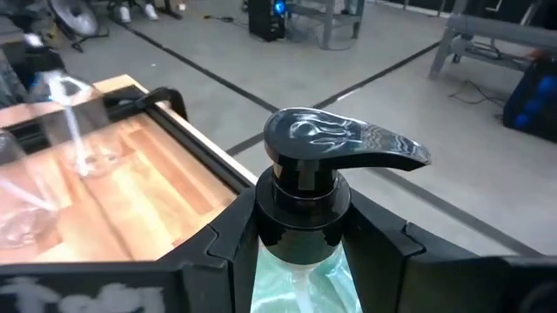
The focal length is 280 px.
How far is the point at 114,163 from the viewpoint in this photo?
419 millimetres

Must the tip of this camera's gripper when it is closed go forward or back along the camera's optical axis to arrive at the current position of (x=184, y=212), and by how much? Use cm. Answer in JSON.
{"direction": "forward", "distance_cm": 24.0}

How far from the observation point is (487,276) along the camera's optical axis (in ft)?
0.131

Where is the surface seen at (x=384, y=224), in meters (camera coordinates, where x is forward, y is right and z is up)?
(0.074, 0.028, -0.018)

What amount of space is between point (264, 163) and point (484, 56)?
2040 millimetres

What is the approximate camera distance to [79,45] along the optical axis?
3.203 m

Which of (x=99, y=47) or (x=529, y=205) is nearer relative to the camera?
(x=529, y=205)

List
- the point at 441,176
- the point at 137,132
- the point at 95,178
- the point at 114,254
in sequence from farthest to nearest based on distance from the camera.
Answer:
the point at 441,176, the point at 137,132, the point at 95,178, the point at 114,254

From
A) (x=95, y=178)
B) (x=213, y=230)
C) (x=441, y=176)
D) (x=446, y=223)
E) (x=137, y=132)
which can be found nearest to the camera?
(x=213, y=230)

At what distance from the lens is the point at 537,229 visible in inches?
52.03

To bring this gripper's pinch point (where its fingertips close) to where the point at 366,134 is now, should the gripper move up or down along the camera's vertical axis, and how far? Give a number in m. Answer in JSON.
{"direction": "up", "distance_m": 0.025}

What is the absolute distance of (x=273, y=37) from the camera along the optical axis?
3.293 meters

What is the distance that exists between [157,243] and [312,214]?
286 millimetres

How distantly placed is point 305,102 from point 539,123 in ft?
5.098

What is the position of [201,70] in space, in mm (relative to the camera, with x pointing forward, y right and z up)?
(2719, -728, 820)

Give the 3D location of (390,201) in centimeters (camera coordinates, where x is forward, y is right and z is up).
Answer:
(146.3, 58.7, -23.4)

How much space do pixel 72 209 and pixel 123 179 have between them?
0.068 meters

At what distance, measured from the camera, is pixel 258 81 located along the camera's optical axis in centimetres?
254.1

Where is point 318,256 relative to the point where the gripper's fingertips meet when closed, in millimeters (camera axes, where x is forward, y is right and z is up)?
(-18, 3, -14)

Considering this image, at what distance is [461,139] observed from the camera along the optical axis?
73.23 inches

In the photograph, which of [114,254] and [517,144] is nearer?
[114,254]

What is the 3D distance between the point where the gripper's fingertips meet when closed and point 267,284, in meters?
0.195

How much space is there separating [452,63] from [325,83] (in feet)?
4.543

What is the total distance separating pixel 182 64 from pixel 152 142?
2640 mm

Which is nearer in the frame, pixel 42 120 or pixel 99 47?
pixel 42 120

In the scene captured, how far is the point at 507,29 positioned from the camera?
197.9 cm

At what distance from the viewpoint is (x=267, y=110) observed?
214.7cm
